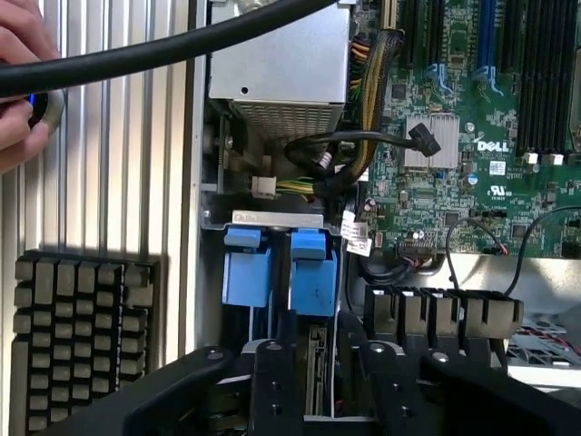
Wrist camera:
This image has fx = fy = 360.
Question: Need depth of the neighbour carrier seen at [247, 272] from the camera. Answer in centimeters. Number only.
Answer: 17.6

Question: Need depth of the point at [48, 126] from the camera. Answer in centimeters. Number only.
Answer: 32.4

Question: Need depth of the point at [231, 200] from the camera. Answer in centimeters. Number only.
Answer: 20.3

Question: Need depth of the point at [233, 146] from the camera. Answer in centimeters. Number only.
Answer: 20.2

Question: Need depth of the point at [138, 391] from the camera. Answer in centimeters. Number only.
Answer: 8.5

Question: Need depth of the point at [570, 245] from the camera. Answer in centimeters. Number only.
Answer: 30.3

